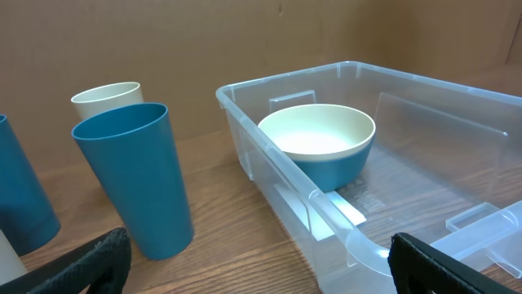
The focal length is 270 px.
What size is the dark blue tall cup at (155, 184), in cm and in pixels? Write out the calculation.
Real size ≈ 17.8 cm
Edge pixels: (112, 109), (189, 241)
Apparent size = √((189 − 112)² + (241 − 109)²) = 153 px
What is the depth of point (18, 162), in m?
0.32
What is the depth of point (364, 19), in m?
0.63
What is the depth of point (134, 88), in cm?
39.0
